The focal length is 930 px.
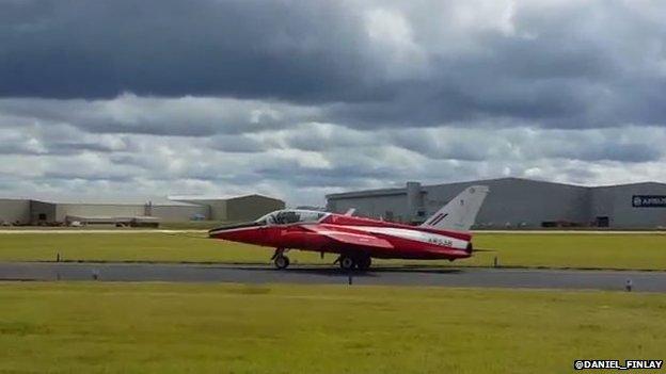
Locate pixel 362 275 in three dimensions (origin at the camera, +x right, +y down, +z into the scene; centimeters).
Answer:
(126, 380, 3975)

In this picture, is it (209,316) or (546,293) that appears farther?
(546,293)

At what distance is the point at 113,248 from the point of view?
211 ft

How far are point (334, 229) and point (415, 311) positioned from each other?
22308 mm

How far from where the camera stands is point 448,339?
693 inches

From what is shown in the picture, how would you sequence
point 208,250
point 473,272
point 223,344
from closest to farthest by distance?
1. point 223,344
2. point 473,272
3. point 208,250

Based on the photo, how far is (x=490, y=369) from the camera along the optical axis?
1446cm

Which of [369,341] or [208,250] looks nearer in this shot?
[369,341]

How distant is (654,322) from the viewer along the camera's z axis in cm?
2091

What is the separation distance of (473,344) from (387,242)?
27767mm

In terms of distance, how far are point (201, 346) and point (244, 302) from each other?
8.19 m

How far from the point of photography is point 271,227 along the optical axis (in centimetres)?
4503

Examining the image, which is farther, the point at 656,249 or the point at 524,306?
the point at 656,249

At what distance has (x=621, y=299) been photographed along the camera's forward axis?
27266 millimetres

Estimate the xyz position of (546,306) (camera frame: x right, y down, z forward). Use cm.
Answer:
(568, 317, 2461)

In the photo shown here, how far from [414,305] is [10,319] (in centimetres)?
1001

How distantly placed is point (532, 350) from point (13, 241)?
6965cm

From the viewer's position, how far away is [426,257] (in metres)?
45.6

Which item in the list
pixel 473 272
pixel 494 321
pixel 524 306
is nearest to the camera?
pixel 494 321

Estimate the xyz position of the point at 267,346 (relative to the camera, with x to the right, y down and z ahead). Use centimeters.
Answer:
(-117, 286, 1658)

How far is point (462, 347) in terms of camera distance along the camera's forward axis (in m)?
16.5

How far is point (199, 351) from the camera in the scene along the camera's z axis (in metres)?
15.9

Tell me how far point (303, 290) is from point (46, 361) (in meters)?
15.7
